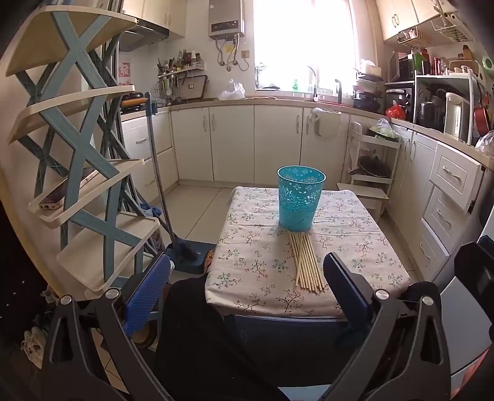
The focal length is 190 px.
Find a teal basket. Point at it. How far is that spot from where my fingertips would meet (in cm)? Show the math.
Where the fingertips would meet: at (245, 250), depth ≈ 13.1 cm
Teal basket: at (299, 183), depth ≈ 44.6 cm
Ahead = object depth − fingertip depth = 44.6 − 13.1 = 31.5 cm
Right of the fingertips ≈ 13.0 cm
Down from the fingertips ≈ -7.7 cm
Distance = √(ahead² + right² + down²) = √(31.5² + 13.0² + (-7.7)²) = 34.9 cm
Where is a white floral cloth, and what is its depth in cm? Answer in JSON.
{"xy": [251, 277], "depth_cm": 38.3}
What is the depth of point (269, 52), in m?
1.495
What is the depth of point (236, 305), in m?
0.323
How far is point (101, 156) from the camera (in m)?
0.245
